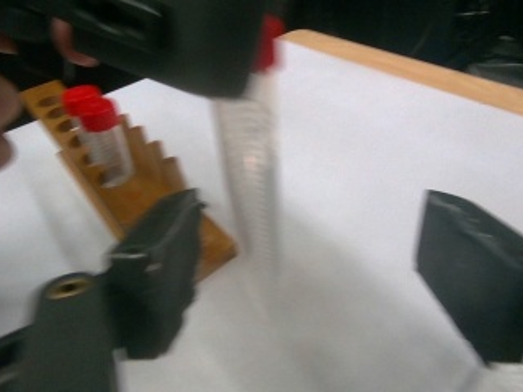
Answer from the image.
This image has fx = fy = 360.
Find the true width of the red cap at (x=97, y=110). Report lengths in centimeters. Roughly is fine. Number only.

2

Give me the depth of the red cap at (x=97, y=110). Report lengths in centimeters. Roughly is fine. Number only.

19

